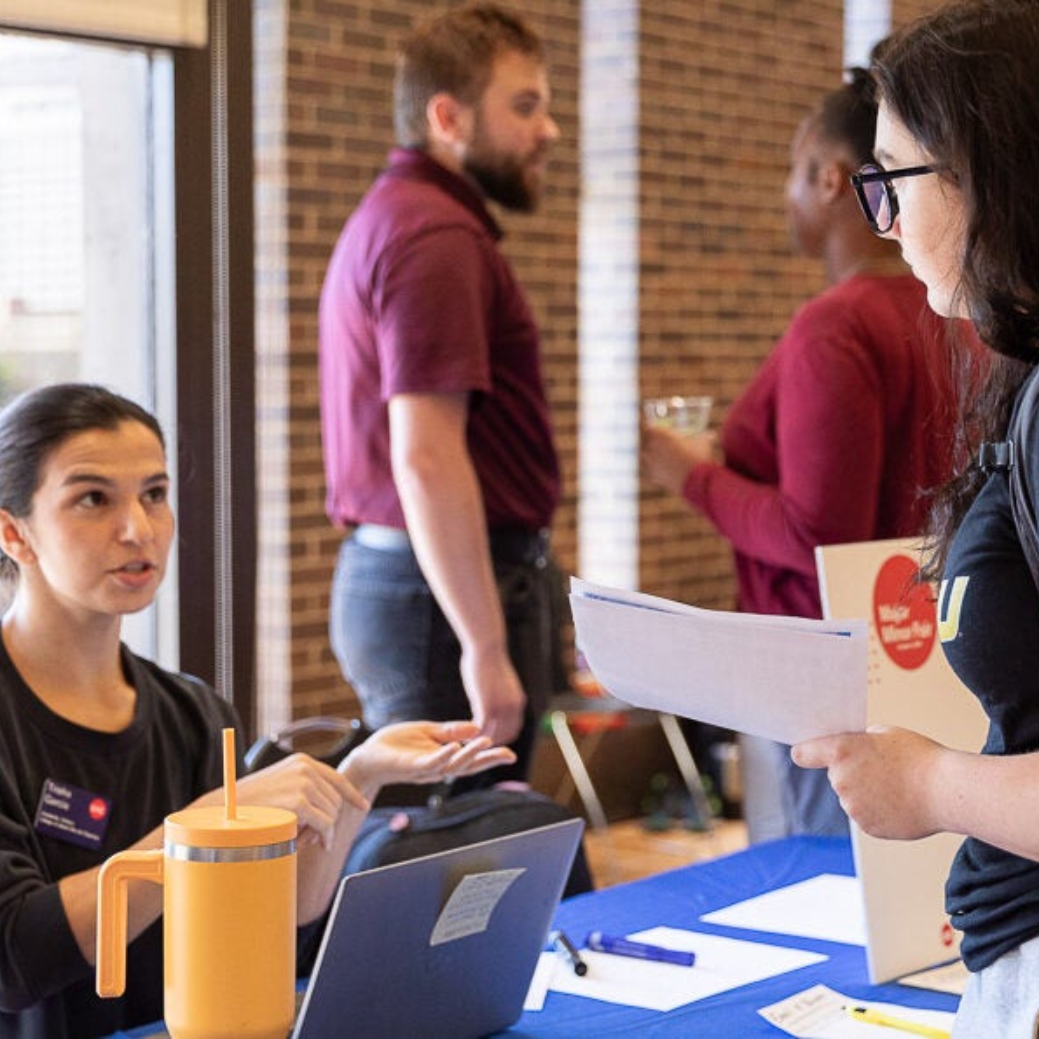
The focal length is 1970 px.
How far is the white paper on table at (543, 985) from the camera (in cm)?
209.2
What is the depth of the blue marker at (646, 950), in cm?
217.2
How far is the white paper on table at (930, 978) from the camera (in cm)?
211.9
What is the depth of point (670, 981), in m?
2.12
